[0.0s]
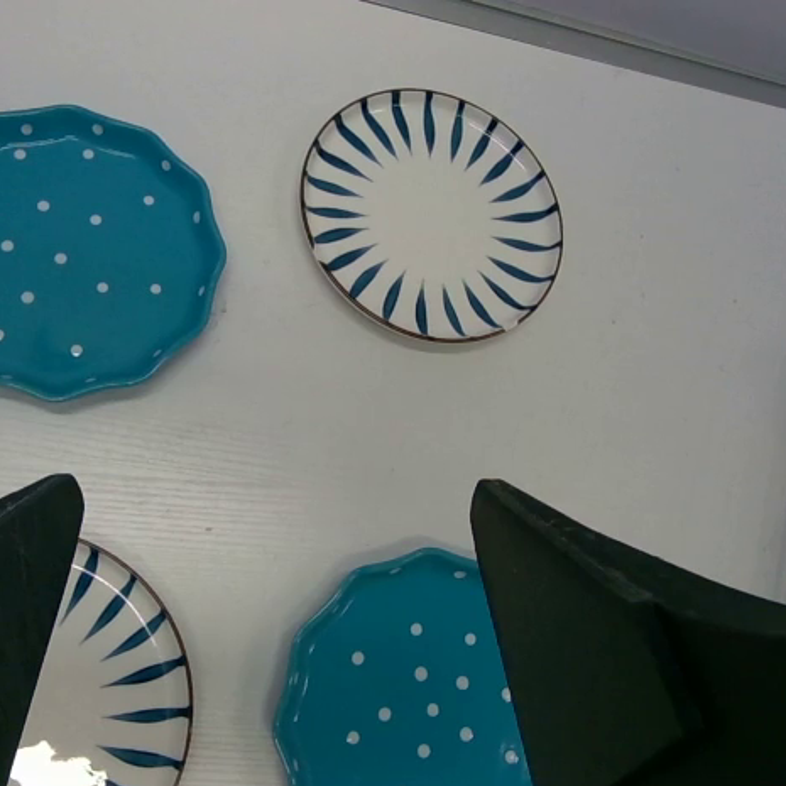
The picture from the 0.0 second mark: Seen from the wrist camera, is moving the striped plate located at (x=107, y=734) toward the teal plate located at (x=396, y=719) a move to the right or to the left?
right
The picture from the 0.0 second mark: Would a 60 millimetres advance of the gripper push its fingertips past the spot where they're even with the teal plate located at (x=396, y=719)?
yes
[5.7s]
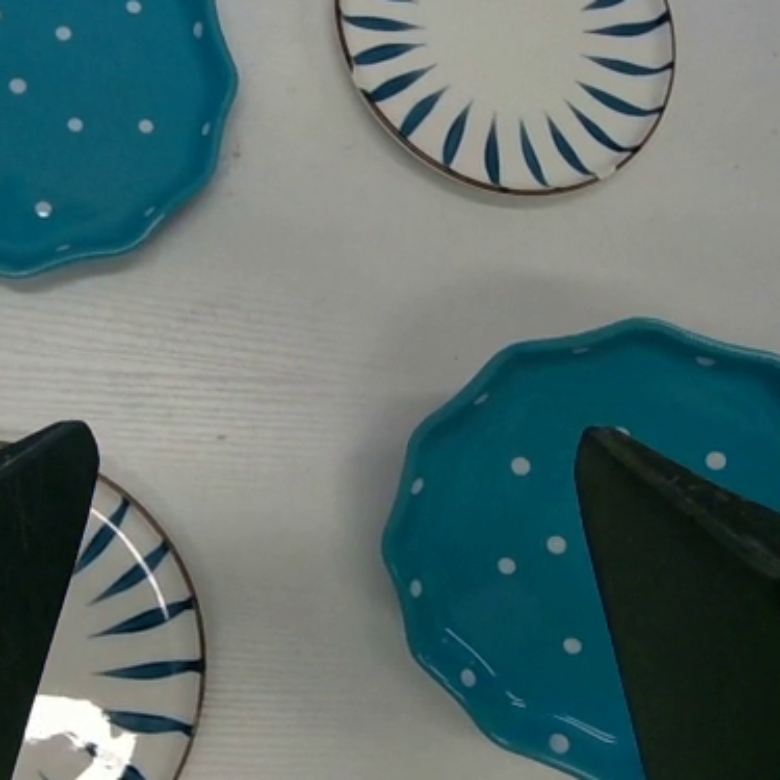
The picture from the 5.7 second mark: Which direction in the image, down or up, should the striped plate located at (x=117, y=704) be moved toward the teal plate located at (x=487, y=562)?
up
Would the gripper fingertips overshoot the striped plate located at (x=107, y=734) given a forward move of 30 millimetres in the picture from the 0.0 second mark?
yes
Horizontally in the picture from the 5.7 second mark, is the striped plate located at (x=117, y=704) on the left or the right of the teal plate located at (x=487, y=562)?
left
